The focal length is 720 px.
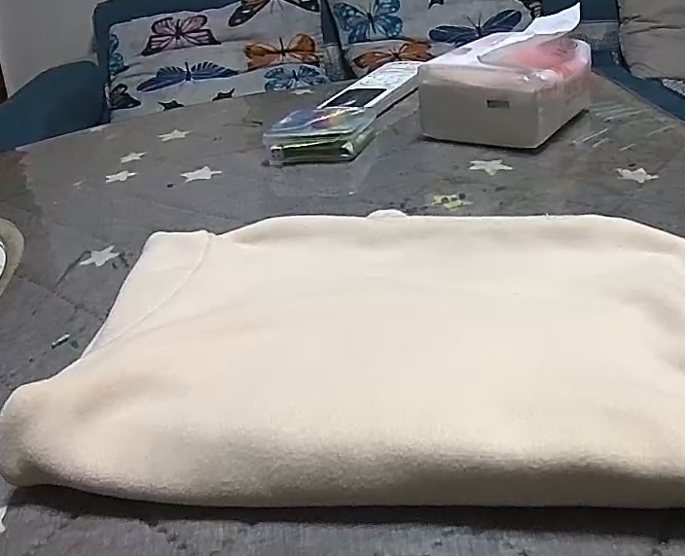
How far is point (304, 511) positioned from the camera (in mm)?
207

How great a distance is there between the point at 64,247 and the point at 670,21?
6.789 feet

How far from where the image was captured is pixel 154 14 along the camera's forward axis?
1963 mm

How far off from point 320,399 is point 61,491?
9.9 centimetres

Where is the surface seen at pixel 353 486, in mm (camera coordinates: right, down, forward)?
(2, 57, 195)

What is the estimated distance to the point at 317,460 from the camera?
197 millimetres

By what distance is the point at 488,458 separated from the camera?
184mm

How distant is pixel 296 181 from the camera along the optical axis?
0.454 m

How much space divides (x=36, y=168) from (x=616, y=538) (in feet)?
1.866

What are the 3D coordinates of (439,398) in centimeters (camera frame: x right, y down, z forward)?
(2.8, 3.4, 20.5)

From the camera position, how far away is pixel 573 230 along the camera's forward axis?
0.289 meters

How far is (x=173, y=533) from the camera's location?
0.207m

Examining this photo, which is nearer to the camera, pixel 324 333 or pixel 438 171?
pixel 324 333

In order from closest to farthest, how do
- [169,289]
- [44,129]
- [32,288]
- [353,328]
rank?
1. [353,328]
2. [169,289]
3. [32,288]
4. [44,129]

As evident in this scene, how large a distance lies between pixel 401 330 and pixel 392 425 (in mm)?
50

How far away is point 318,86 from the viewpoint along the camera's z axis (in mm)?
680

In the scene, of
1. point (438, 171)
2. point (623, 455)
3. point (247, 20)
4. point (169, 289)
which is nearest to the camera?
point (623, 455)

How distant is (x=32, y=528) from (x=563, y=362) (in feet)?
0.594

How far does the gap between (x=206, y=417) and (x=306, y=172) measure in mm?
273

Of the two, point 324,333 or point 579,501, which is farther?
point 324,333

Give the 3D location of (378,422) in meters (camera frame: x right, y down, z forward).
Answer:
(0.010, 0.040, 0.199)

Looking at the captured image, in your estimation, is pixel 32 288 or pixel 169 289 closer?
pixel 169 289

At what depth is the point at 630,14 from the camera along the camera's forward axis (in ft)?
6.517
